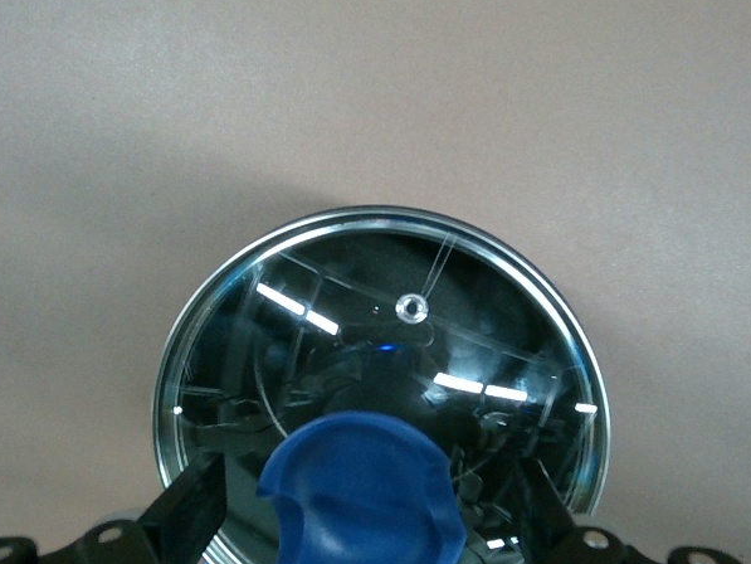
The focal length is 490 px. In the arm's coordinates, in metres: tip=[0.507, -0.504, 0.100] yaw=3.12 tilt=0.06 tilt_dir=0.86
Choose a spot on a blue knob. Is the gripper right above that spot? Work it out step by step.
Blue knob: pixel (362, 504)
Spot straight below the gripper: (369, 484)
Gap right in the picture ~ 0.001 m
Gap up in the picture ~ 0.009 m, after correcting for the viewing angle (in raw pixels, the point is below the landing spot)
Picture right, in the arm's axes = (cos(yaw), sin(yaw)) = (cos(3.12), sin(3.12)) = (-1.000, 0.022)
Picture up, in the arm's axes = (-sin(yaw), cos(yaw)) = (-0.022, -1.000)
Move = gap right * picture right + gap up * picture up = 0.001 * (-1.000, 0.022) + 0.009 * (-0.022, -1.000) = (-0.001, -0.009) m
Goal = tip + move = (0.507, -0.504) + (-0.001, -0.009) = (0.506, -0.513) m
Distance to move = sqrt((-0.001)**2 + (-0.009)**2) = 0.009 m
Lined up (within 0.02 m)? 0.009 < 0.02, so yes
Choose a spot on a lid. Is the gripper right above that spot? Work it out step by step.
Lid: pixel (371, 332)
Spot straight below the gripper: (369, 484)
Gap right in the picture ~ -0.003 m
Gap up in the picture ~ 0.042 m
Picture right, in the arm's axes = (cos(yaw), sin(yaw)) = (cos(3.12), sin(3.12)) = (-1.000, 0.022)
Picture up, in the arm's axes = (-sin(yaw), cos(yaw)) = (-0.022, -1.000)
Move = gap right * picture right + gap up * picture up = -0.003 * (-1.000, 0.022) + 0.042 * (-0.022, -1.000) = (0.002, -0.042) m
Goal = tip + move = (0.507, -0.504) + (0.002, -0.042) = (0.509, -0.546) m
Distance to move = sqrt(0.002**2 + (-0.042)**2) = 0.042 m
Lined up (within 0.02 m)? 0.042 >= 0.02, so no
